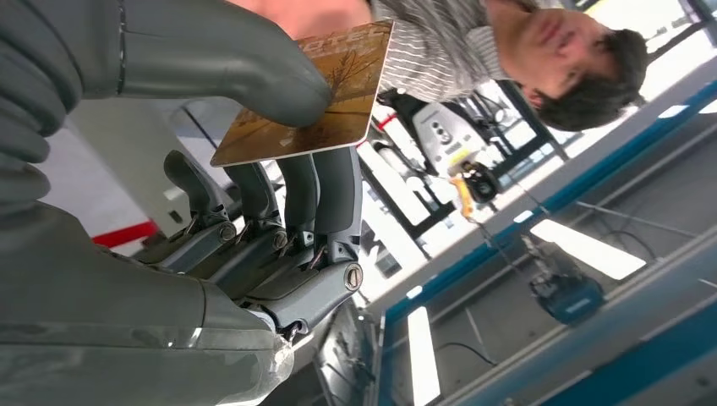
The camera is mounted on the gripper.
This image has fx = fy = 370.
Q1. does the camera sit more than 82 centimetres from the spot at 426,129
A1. Yes.

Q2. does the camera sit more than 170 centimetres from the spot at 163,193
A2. No.

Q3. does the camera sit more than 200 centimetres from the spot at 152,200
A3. No.

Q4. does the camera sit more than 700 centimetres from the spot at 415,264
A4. No.

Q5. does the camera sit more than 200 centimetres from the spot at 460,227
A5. Yes.

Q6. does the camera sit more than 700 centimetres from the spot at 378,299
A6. No.

